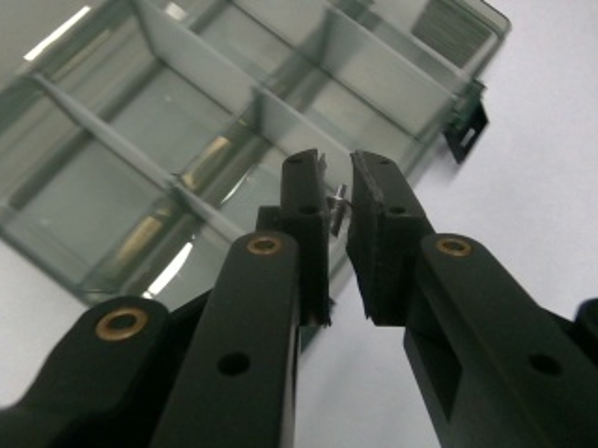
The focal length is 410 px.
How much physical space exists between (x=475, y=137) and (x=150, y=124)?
0.506ft

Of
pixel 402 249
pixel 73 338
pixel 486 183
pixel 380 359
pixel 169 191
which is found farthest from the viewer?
pixel 486 183

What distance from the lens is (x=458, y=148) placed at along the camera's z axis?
18.5 cm

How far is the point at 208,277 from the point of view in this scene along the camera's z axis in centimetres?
17.7

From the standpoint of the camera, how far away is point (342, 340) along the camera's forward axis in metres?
0.178

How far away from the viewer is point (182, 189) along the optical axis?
143mm

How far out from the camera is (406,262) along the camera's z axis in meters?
0.087

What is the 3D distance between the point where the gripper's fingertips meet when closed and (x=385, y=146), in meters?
0.105

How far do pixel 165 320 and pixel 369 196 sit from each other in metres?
0.053

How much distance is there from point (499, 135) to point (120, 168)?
0.189m

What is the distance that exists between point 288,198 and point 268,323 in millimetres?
39

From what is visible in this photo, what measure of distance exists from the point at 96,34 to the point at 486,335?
176 millimetres

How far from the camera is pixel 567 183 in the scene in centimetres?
20.9

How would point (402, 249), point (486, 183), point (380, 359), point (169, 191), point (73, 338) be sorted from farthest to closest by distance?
point (486, 183)
point (380, 359)
point (169, 191)
point (402, 249)
point (73, 338)

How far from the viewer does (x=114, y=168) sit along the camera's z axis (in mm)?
183

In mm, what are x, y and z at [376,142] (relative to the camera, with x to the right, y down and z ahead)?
(39, -40, 200)

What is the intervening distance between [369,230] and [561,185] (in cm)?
16.8

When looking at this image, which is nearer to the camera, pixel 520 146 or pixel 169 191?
pixel 169 191

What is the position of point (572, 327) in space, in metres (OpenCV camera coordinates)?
(0.045, 0.017, 0.065)

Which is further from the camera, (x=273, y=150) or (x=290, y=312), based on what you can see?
(x=273, y=150)

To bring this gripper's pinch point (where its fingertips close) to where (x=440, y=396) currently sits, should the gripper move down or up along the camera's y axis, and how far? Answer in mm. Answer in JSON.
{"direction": "down", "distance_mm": 37}

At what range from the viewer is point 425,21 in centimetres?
20.0

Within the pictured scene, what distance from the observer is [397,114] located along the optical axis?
0.196 m

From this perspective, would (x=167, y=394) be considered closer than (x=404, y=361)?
Yes

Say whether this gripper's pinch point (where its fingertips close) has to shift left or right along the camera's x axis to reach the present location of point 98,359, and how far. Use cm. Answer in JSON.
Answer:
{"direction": "left", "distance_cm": 3.6}

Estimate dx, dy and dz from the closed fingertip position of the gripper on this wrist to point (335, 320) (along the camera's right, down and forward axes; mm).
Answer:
(8, 47, 72)

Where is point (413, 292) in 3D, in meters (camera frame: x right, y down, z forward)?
(0.025, 0.015, 0.087)
